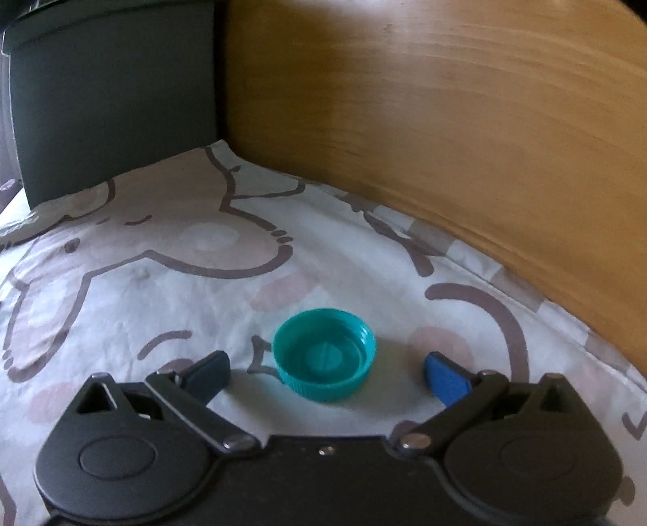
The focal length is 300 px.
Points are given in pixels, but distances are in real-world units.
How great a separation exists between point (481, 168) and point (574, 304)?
11.2 centimetres

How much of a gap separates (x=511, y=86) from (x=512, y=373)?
171 millimetres

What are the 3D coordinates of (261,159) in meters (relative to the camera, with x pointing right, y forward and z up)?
(-0.097, 0.384, 0.169)

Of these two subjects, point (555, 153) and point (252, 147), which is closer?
point (555, 153)

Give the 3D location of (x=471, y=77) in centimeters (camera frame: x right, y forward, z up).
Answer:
(9.3, 15.0, 13.5)

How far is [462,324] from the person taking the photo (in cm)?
16.5

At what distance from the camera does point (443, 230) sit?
0.222 m

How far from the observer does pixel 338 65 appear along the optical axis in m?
0.227

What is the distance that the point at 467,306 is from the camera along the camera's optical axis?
173mm

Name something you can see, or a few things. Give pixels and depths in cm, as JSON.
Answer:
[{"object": "teal bottle cap", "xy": [324, 354], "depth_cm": 15.4}, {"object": "wooden panel", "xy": [445, 134], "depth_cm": 18.7}]

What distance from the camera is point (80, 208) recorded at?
0.313 meters

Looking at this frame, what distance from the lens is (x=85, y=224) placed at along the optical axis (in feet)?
0.916

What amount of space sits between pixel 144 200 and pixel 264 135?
0.180 metres

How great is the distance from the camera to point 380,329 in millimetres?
169

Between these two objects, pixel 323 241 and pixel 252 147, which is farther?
pixel 252 147

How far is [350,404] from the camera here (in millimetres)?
132

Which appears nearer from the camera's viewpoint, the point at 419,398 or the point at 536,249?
the point at 419,398

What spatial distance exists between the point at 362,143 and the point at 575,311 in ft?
0.720
